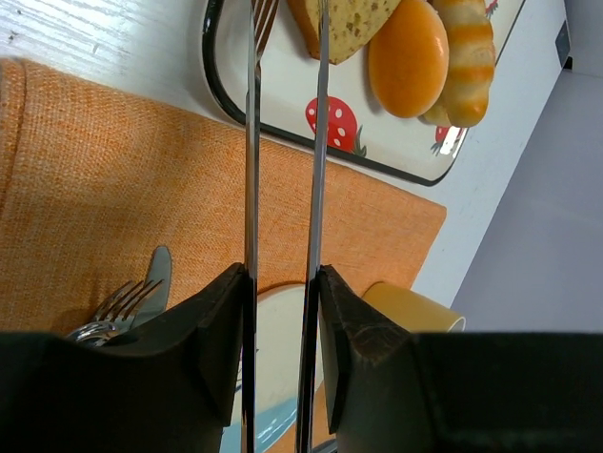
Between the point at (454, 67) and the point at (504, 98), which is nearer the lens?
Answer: point at (454, 67)
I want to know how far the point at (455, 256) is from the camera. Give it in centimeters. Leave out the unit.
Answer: 65.1
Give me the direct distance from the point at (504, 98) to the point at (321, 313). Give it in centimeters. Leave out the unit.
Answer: 52.4
